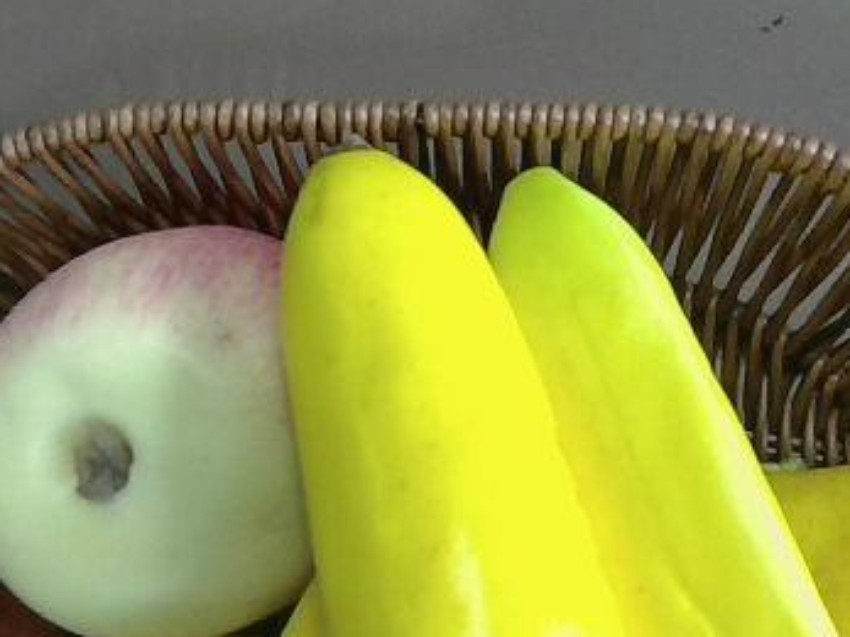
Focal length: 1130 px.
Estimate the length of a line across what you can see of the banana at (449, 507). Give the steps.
True size ≈ 4.0 cm
Opposite edges: (309, 528), (571, 489)
Size in pixels = √((571 − 309)² + (528 − 489)²) = 265 px
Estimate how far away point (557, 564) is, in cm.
16.1
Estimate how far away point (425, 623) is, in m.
0.155
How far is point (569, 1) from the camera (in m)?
0.264
